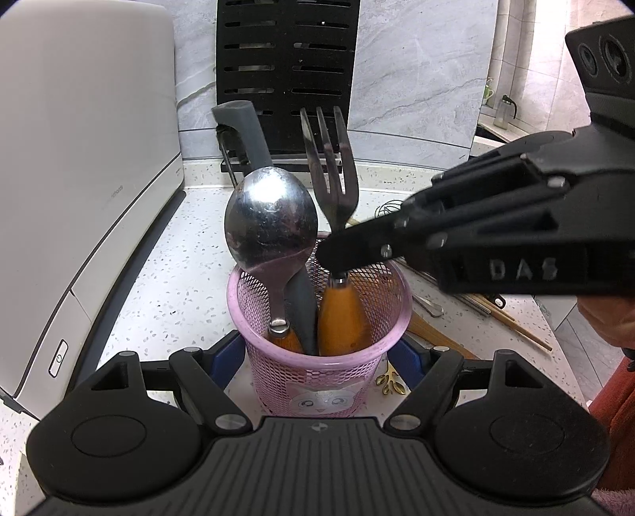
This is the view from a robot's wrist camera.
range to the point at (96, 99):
16.0 cm.
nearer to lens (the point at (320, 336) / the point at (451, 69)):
The point at (320, 336).
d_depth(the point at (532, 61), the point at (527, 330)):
77.9 cm.
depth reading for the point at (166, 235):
31.9 cm.
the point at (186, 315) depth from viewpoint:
23.3 cm.
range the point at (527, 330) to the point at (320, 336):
22.4 cm.
